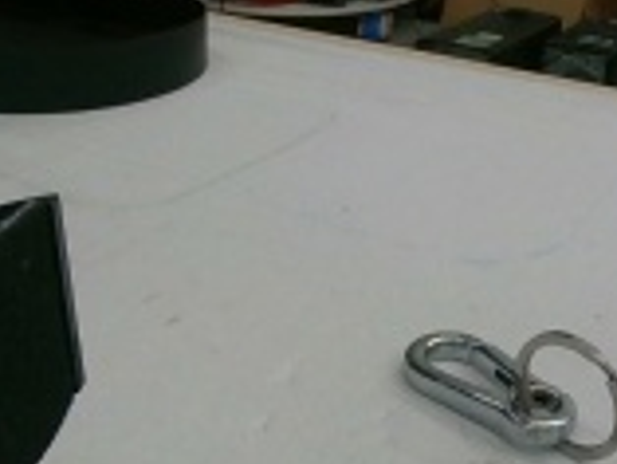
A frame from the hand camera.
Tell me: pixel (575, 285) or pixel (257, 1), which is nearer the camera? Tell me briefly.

Pixel (575, 285) is closer to the camera.

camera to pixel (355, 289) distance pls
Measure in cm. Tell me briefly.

Roughly 25.8 cm from the viewpoint.

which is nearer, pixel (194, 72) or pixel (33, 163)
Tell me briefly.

Going with pixel (33, 163).

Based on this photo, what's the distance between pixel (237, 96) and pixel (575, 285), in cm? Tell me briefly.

Roughly 21.8 cm in a straight line.

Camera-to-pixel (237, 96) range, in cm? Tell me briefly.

42.2 cm or so.

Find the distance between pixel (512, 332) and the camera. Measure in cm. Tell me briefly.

Approximately 23.6 cm.

